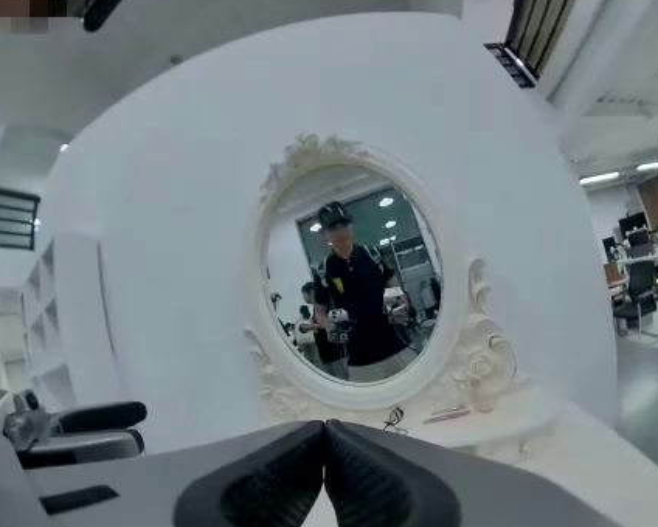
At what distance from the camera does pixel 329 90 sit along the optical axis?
0.697m

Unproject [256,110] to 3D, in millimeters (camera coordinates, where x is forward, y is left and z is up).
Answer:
(759, 247, 545)

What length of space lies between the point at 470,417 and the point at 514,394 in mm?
124

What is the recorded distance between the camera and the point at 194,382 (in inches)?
28.57

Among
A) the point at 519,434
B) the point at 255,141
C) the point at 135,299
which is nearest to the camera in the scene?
the point at 519,434

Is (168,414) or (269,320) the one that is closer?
(269,320)

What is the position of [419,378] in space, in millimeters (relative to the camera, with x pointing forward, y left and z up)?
(494, -219, -270)

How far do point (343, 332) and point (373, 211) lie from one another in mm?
331

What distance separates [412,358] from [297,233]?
463 millimetres

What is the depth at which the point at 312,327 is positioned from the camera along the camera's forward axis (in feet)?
2.057

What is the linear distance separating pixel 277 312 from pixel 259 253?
0.582ft

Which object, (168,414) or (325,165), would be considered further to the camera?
(168,414)

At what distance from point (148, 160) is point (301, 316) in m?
1.051

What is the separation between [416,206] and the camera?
57.6 cm

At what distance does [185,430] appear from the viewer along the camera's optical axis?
0.719 meters

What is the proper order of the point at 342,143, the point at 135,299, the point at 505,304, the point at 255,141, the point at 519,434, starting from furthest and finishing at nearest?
the point at 135,299, the point at 255,141, the point at 342,143, the point at 505,304, the point at 519,434

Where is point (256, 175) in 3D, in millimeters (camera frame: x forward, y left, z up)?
(722, 225, 282)

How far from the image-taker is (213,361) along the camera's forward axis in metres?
0.709

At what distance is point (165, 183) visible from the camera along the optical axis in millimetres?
861

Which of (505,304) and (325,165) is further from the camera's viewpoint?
(325,165)

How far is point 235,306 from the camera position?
70.3cm

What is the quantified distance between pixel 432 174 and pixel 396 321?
39.5 centimetres

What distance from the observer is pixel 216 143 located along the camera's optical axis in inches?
31.19
